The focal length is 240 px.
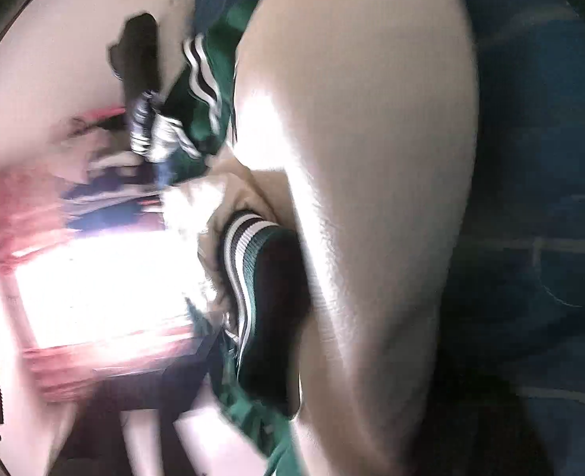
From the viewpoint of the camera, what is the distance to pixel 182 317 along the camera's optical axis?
2151 mm

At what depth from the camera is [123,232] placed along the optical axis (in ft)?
5.372

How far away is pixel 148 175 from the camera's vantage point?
1.599 metres

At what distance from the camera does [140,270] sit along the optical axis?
6.381ft

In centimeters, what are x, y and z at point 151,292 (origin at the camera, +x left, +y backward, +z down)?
(135.3, -201.7, 50.0)

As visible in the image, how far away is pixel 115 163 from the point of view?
53.86 inches

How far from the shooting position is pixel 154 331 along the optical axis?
6.499 feet

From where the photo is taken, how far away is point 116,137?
1.384 meters

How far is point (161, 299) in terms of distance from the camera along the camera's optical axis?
2068 mm

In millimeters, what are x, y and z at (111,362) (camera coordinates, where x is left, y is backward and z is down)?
(1790, -1653, 1178)

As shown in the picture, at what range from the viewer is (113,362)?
1671mm

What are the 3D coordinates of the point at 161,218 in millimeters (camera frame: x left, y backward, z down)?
(1067, -1785, -171)
